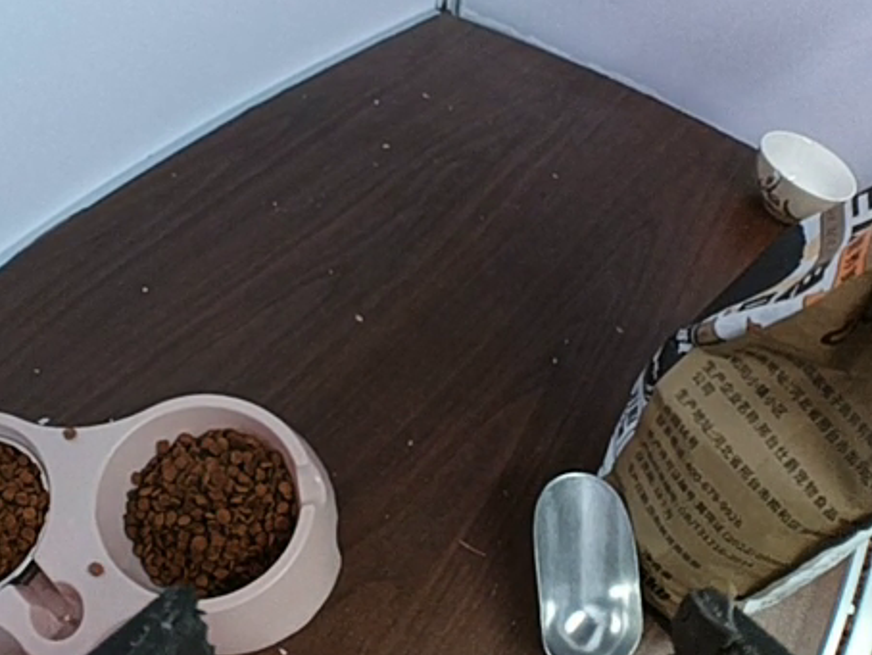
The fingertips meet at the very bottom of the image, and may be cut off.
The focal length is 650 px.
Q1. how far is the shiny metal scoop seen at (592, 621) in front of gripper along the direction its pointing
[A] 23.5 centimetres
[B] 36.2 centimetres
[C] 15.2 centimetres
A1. C

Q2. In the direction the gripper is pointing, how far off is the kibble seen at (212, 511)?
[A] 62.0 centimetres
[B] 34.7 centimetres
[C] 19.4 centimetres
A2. C

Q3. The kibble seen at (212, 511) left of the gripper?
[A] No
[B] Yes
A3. B

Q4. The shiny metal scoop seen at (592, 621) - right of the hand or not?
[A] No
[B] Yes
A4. B

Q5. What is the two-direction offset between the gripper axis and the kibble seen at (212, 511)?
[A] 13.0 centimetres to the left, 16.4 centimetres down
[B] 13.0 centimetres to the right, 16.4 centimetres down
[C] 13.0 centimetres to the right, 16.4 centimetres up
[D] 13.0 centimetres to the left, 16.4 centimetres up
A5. A

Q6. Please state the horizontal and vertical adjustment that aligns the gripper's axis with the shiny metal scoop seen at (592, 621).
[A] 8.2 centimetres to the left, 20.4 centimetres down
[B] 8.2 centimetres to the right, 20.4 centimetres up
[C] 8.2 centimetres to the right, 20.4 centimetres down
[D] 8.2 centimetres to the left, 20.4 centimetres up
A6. C

